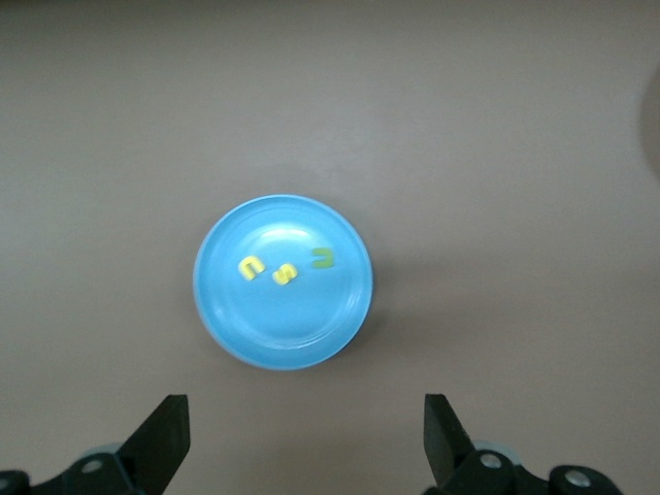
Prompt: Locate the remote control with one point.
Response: Not in this picture.

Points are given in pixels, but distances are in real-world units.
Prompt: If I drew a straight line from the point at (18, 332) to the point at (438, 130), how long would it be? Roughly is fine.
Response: Approx. 55 centimetres.

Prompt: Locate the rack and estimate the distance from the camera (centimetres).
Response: Rack not found.

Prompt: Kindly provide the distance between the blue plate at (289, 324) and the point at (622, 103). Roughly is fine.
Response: Approx. 45 centimetres.

